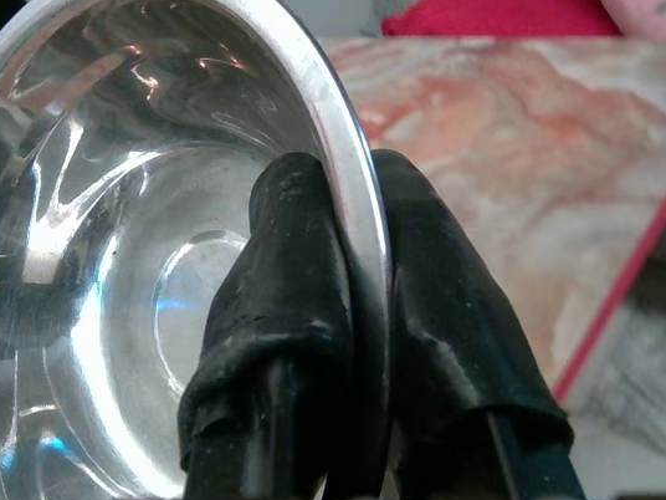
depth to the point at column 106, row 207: 0.145 meters.
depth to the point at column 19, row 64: 0.119 meters.
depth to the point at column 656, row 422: 0.932 meters.
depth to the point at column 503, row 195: 0.250 meters.
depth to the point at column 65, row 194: 0.144 meters.
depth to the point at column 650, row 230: 0.203 meters.
